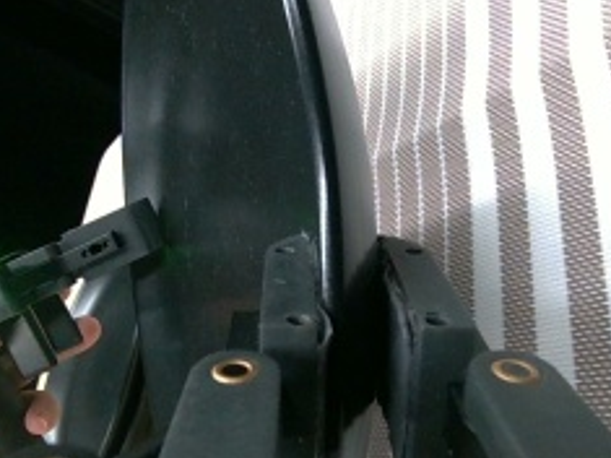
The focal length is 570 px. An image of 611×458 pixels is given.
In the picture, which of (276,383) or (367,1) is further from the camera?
(367,1)

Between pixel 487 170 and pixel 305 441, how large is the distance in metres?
0.16

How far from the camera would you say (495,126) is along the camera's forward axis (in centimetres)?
21.5

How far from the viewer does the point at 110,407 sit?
342mm

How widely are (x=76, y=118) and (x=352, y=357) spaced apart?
5.408 ft

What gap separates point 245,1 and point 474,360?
0.423 ft

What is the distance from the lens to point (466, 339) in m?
0.07

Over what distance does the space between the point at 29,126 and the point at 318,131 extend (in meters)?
1.59

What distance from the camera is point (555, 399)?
0.06 m

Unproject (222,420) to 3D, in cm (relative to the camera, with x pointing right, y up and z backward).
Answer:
(-0.9, -2.1, -6.1)

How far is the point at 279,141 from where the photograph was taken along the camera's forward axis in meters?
0.15

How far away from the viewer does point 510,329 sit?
0.18 m

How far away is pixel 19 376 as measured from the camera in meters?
0.26

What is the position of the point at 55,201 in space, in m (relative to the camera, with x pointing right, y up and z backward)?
(-0.655, 0.071, -1.470)

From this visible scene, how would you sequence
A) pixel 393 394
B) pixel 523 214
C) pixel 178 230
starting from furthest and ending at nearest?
1. pixel 178 230
2. pixel 523 214
3. pixel 393 394

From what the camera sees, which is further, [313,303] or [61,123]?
[61,123]

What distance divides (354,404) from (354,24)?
0.28m

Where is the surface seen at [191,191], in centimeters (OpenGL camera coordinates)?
(-4.4, 1.4, -21.7)

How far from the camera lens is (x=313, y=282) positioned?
0.09 m

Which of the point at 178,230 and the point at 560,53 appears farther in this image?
the point at 178,230

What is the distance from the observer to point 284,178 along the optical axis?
0.15 meters

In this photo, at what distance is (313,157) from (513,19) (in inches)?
6.93

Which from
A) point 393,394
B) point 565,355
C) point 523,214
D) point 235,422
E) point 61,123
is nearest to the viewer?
point 235,422
